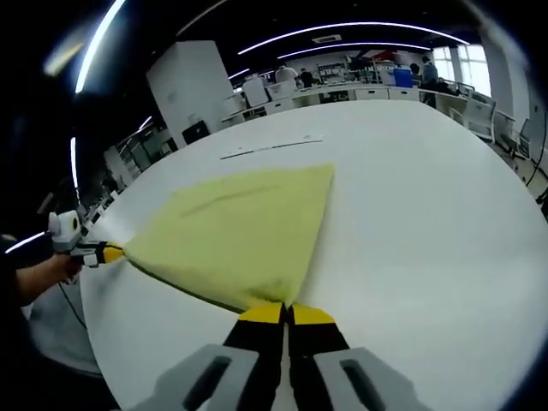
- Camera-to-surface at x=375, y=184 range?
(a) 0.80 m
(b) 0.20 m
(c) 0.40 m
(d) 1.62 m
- b
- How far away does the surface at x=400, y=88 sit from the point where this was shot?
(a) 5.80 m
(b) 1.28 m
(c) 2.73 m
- b
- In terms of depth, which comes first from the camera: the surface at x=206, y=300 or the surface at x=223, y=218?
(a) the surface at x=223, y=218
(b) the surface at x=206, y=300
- b
